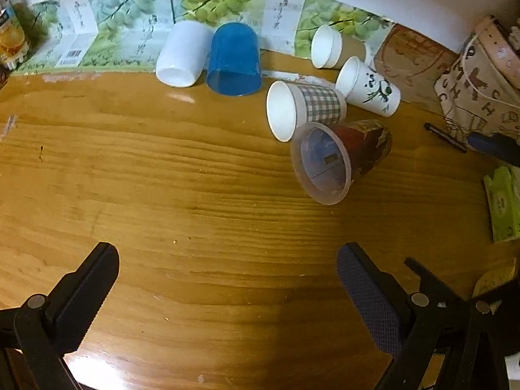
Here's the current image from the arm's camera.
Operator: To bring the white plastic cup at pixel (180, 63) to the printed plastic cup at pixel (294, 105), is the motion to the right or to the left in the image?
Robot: right
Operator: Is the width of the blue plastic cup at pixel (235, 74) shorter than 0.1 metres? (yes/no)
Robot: Yes.
